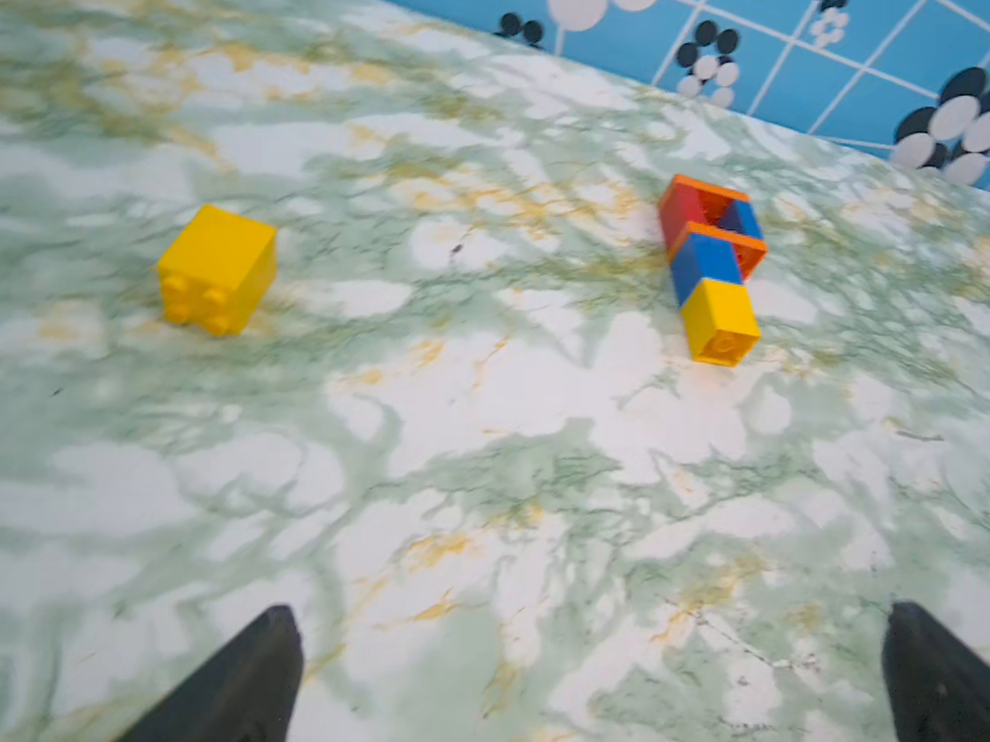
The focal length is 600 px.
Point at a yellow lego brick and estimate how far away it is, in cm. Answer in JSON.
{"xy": [217, 266], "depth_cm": 25.8}
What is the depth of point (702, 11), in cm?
59.4
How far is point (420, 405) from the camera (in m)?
0.288
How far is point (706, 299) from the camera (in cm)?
37.2
